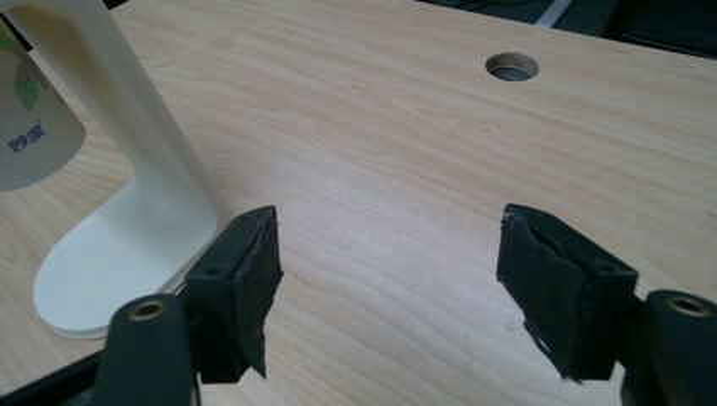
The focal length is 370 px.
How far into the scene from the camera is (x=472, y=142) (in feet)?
0.99

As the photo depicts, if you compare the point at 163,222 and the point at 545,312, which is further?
the point at 163,222

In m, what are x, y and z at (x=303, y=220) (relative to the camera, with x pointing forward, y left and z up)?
(0.269, 0.040, -0.013)

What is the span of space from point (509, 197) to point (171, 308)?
24.8 cm

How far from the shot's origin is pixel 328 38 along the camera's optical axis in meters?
0.42

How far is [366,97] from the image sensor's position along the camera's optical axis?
350 mm

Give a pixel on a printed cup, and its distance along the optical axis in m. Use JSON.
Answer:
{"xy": [32, 127], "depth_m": 0.162}

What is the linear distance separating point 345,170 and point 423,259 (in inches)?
3.91

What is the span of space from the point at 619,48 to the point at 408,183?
270mm

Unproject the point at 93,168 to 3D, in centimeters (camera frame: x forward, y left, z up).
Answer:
(32.7, 23.6, 3.1)

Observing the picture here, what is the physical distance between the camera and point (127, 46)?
165 millimetres

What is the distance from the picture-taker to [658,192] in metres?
0.26

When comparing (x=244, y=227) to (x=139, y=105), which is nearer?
(x=244, y=227)

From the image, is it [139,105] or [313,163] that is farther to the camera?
[313,163]

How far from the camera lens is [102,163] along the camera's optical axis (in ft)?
1.08

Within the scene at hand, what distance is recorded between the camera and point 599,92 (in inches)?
12.75

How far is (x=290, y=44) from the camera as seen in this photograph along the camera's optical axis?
42.3cm

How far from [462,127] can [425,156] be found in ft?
0.15
